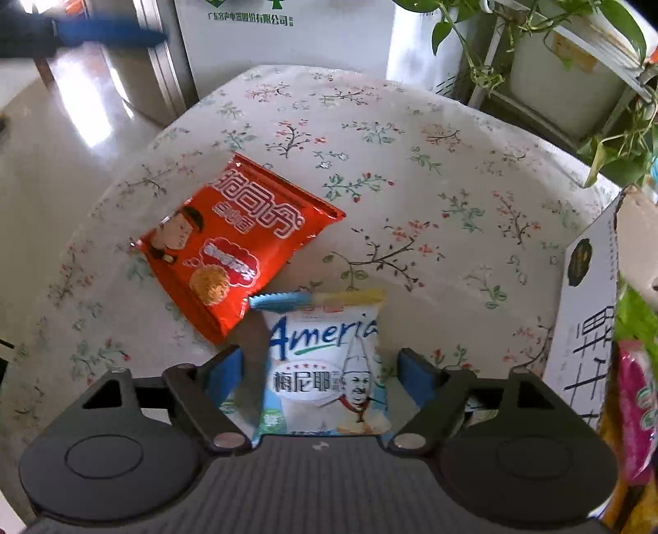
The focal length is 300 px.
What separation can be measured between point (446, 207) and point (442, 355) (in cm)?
11.3

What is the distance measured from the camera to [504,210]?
8.37 inches

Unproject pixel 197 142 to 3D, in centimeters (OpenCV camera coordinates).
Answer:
(-11.2, -12.6, 24.3)

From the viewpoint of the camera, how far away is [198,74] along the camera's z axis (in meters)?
0.54

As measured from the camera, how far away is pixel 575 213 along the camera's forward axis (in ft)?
0.72

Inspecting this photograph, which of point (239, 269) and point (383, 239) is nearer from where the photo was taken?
point (239, 269)

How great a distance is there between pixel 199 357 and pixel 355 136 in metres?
0.22

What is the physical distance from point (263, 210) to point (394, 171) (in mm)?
118

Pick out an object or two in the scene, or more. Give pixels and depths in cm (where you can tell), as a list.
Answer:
- pink packet [635,410]
- green packet [637,311]
- flowered tablecloth [411,143]: 24.8 cm
- red snack packet [234,246]: 15.5 cm
- cardboard box [588,328]

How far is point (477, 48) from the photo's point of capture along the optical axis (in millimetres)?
374

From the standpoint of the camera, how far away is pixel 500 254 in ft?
0.62

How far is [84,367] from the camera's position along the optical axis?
14.9cm

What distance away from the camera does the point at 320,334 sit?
13.0 cm

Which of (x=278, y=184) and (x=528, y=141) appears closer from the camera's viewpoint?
(x=278, y=184)

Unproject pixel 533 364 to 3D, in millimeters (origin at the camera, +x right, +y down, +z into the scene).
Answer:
(134, 52, 153)

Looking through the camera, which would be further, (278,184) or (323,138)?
(323,138)

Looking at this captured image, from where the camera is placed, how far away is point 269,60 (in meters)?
0.39

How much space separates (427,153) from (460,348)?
17.3 cm
